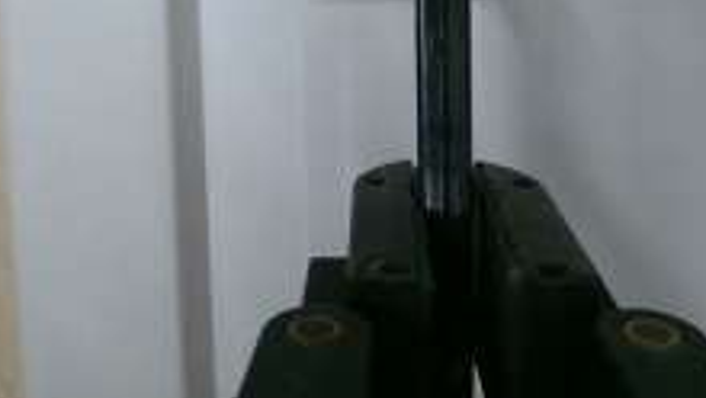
distance from camera to point <569, 268>?
Approximately 7.5 centimetres.
From point <88, 293>, how far is point <527, 322>?
Approximately 12.1 centimetres.
Any idea how far point <527, 14> is from point <338, 104>?
Approximately 4.7 centimetres.
Looking at this photo, what's the depth of point <20, 357>?
Approximately 16.7 centimetres.
Give me the range from the camera to point <527, 14>.
Approximately 15.4 centimetres.
the depth at point <338, 104>?
Approximately 15.7 centimetres.
Determine whether point <527, 322> or point <322, 1> is closer to the camera.
Point <527, 322>.
